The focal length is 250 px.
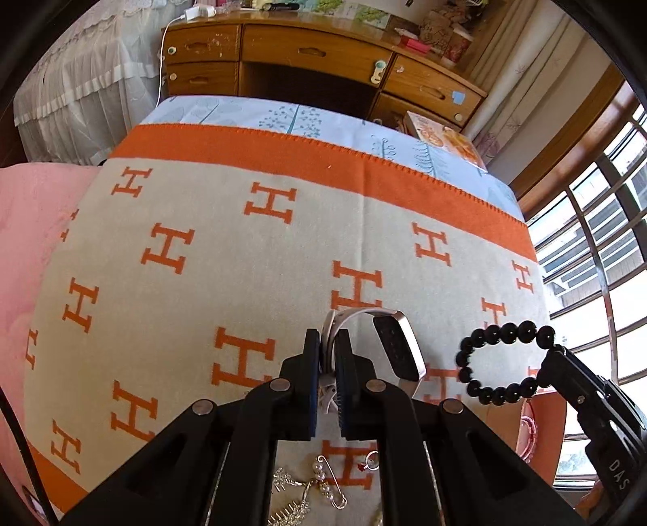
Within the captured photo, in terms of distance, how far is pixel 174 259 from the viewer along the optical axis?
186 millimetres

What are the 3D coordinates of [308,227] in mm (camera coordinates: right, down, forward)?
(-12, -43, 225)

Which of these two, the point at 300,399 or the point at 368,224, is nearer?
the point at 300,399

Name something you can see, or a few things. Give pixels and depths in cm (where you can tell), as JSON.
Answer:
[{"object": "smart watch", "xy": [398, 348], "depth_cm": 13.0}, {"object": "pink cushion", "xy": [28, 211]}, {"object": "bracelet", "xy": [502, 360]}, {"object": "pearl pin", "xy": [319, 467], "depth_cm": 14.4}]

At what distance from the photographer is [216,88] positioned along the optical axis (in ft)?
2.222

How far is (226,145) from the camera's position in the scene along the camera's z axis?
0.249 metres

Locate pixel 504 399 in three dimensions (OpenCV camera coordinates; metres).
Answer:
(0.131, 0.089, 0.126)

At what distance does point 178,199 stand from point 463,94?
2.885 feet

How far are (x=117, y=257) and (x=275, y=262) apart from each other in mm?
154

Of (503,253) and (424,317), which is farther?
(503,253)

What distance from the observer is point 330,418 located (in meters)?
0.163

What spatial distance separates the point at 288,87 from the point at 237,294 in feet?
2.871

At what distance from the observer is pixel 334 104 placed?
756 mm

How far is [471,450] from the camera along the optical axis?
1.74 inches

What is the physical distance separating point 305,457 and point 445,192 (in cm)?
33.5

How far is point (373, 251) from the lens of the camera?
0.750ft

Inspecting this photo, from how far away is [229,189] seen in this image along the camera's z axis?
0.736 feet

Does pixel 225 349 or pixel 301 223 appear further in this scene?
pixel 301 223
